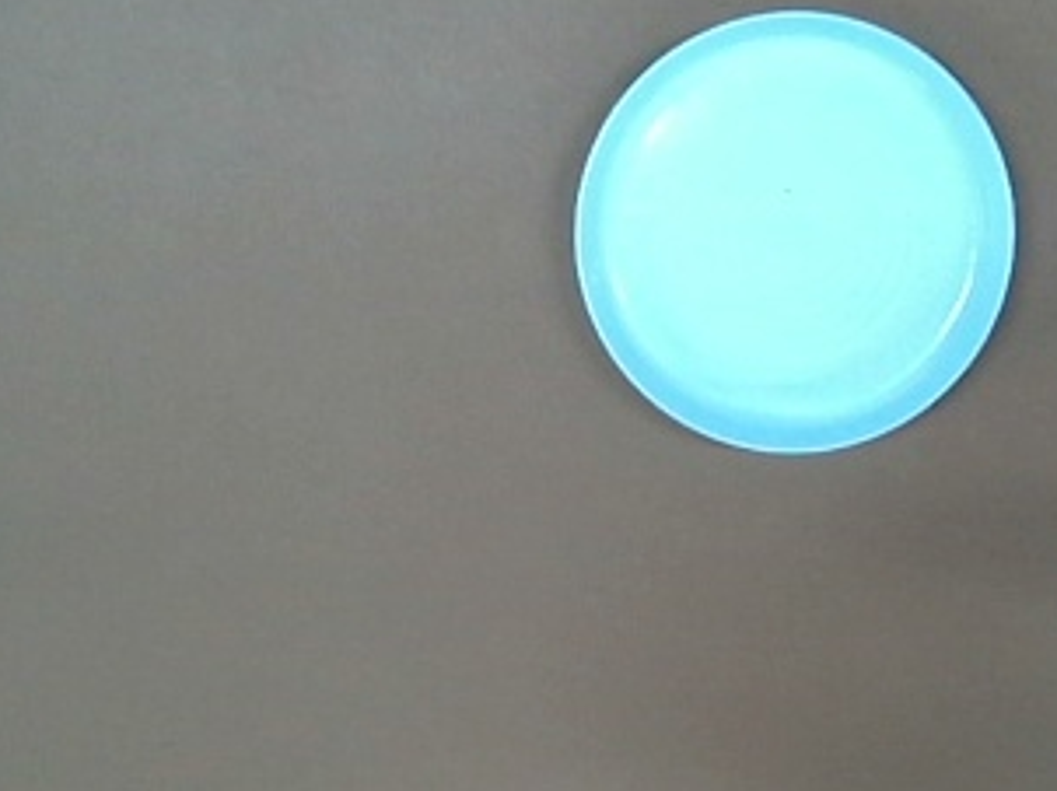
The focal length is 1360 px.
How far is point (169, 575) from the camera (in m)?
0.63
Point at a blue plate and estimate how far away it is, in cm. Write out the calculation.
Location: (792, 194)
Opposite edges: (598, 331), (993, 134)
Apparent size = √((993 − 598)² + (331 − 134)²) = 441 px
Real size ≈ 18.7 cm
Distance = focal length × real size / apparent size = 1360 × 18.7 / 441 = 57.7 cm
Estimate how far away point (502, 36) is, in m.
0.58
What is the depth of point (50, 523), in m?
0.63
